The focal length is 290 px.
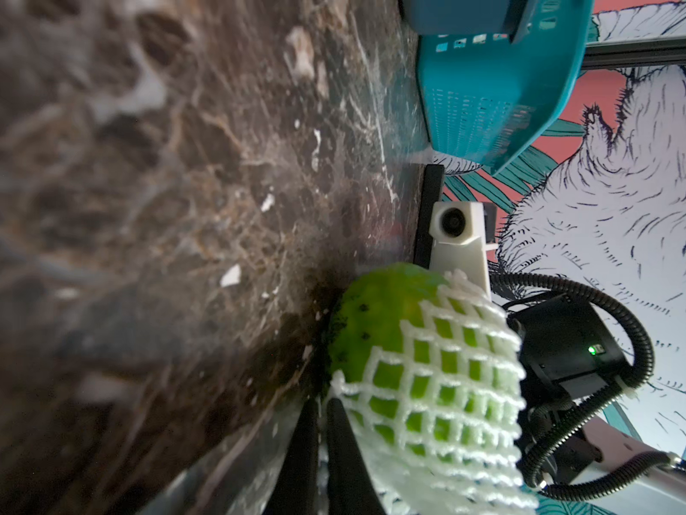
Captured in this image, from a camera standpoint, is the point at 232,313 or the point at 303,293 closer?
the point at 232,313

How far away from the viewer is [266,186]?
0.071m

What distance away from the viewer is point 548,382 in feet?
0.815

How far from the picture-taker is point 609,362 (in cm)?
22.6

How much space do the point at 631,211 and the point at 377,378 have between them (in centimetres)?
76.1

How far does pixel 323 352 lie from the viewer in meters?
0.129

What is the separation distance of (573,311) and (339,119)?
9.42 inches

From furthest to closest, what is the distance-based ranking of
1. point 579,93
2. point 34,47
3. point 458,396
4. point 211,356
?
point 579,93 > point 458,396 > point 211,356 > point 34,47

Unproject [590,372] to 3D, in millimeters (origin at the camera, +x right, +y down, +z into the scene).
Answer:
(183, 80, 233)

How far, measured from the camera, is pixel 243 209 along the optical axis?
0.209ft

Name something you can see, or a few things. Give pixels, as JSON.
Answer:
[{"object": "foam net", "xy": [441, 401]}]

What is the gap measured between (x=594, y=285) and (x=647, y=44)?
0.438 meters

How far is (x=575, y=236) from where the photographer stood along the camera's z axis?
2.076 ft

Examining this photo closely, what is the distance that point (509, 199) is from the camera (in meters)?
0.671

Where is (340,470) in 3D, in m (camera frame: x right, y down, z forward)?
(-0.001, 0.045, 0.067)

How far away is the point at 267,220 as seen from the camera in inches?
2.89

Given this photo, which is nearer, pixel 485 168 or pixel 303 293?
pixel 303 293

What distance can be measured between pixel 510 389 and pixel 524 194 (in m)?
0.672
